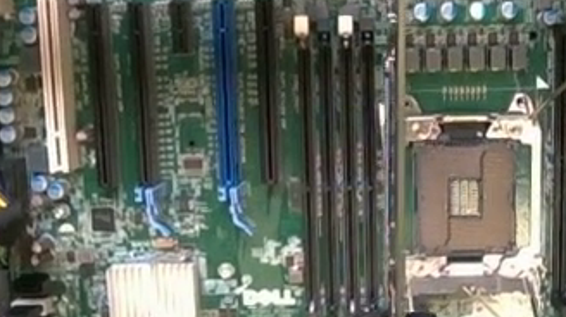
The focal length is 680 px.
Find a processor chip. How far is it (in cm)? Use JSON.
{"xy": [465, 180], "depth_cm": 33.9}
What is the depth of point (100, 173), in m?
0.335
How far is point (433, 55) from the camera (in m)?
0.326
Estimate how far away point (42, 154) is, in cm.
33.8
